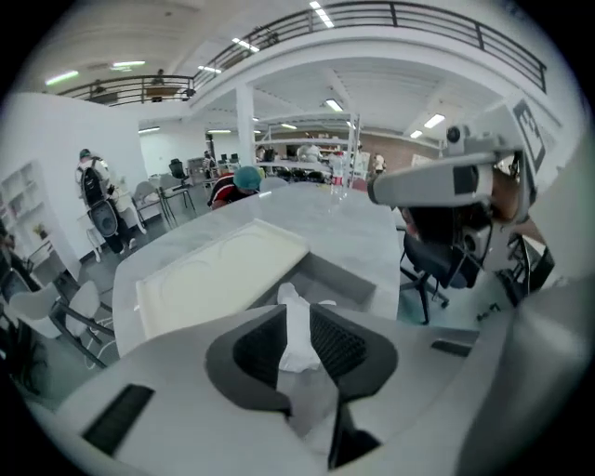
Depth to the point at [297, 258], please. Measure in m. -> It's about 0.217 m away.
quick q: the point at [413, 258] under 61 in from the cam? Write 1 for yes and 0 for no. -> 1
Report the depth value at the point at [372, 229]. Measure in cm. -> The camera is 44.6 cm from the point at [372, 229].
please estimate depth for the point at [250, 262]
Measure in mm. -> Roughly 203 mm.
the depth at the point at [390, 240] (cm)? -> About 39.2 cm from the camera.
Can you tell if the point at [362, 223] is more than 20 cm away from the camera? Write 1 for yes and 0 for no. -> 1
